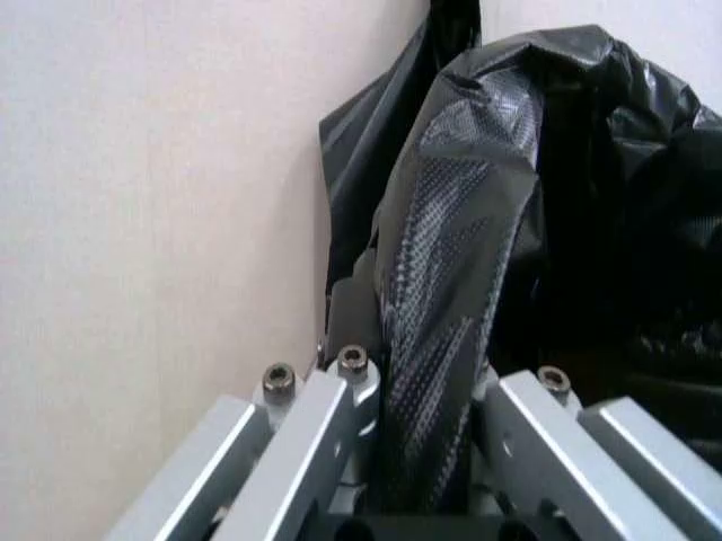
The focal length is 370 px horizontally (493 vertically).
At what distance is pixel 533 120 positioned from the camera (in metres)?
0.117

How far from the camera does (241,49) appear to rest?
31.1 centimetres

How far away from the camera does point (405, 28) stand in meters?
0.348

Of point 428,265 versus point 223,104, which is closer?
point 428,265

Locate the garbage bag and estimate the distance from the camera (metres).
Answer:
(451, 248), 0.095 metres

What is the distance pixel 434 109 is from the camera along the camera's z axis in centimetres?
11.1

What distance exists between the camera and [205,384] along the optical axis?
0.366 metres

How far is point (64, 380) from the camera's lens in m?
0.326

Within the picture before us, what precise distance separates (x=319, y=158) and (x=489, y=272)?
28.2 cm

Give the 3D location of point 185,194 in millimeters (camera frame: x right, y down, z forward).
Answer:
(-155, -53, 323)

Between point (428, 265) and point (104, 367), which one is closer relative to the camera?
point (428, 265)

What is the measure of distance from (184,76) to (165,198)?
0.080 m

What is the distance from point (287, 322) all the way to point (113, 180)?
0.590ft

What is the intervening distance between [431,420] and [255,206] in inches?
11.47

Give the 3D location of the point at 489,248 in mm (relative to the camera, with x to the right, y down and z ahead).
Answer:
(33, -5, 93)

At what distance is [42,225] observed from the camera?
29.6 cm

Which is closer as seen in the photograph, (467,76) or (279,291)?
(467,76)

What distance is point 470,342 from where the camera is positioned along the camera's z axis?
0.088 metres
